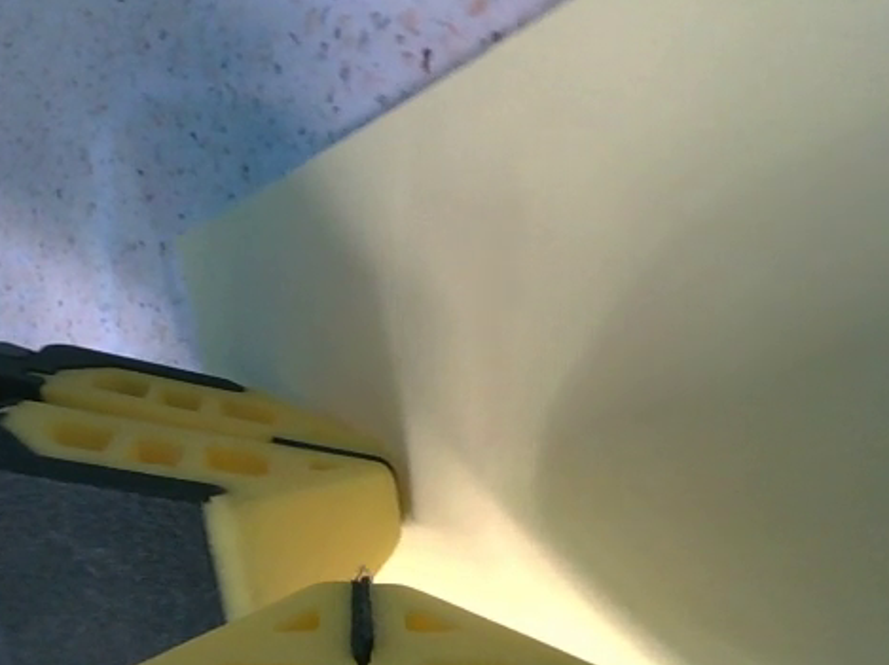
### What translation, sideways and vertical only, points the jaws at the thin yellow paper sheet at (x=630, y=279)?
Right 36 millimeters / up 36 millimeters.

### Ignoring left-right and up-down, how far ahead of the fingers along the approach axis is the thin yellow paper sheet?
About 26 millimeters.

